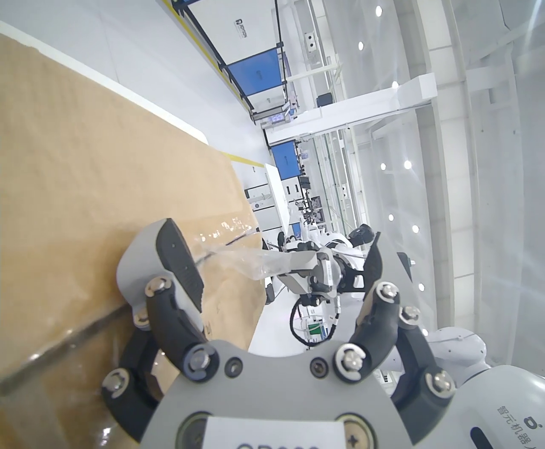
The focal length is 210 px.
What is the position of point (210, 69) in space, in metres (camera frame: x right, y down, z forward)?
(-1.002, -2.326, 2.930)

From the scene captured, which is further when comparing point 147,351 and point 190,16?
point 190,16

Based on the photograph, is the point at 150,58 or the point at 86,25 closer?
the point at 86,25

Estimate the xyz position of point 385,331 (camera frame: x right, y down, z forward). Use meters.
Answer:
(0.036, 0.036, 0.066)

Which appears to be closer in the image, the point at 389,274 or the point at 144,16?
the point at 389,274

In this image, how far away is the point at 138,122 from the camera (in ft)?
0.444

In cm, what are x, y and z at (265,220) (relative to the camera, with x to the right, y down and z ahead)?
(-19.6, -7.0, 332.5)

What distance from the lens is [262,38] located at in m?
2.992

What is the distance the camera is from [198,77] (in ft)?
7.870

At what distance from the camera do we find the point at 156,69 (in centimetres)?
155.1

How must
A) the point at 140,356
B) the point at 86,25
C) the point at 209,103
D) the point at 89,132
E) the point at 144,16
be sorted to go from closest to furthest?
the point at 140,356 → the point at 89,132 → the point at 86,25 → the point at 144,16 → the point at 209,103

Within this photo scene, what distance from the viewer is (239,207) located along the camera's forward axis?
293 millimetres

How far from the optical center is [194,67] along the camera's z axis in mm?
2348

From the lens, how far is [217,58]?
3231 mm

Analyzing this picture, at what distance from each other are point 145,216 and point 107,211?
2.4cm

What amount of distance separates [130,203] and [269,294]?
2.014 m

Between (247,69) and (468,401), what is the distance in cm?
479.1

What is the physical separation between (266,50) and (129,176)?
4308 mm

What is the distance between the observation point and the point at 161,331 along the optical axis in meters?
0.067

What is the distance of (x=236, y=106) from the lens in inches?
155.53

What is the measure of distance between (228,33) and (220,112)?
1.090 meters

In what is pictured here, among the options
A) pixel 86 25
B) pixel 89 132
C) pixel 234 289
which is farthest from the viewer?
pixel 86 25

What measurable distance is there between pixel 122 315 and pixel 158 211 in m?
0.069
